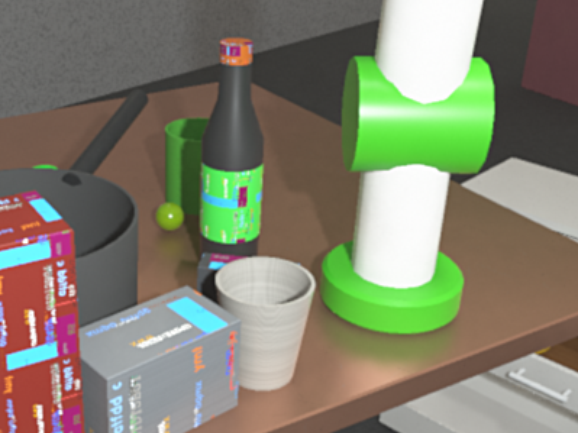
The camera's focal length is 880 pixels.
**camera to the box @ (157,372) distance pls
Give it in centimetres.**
About 61.8 cm.

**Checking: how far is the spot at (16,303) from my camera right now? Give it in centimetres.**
About 53.9 cm.

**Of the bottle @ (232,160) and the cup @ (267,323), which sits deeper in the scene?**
The bottle.

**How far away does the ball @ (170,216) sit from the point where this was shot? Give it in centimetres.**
About 94.9 cm.

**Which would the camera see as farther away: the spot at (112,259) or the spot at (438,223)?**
The spot at (438,223).

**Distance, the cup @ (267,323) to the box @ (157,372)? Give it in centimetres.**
About 10.3 cm.

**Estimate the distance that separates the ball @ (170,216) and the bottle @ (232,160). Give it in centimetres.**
About 15.4 cm.

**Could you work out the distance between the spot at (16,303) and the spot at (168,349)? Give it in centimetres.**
About 12.5 cm.

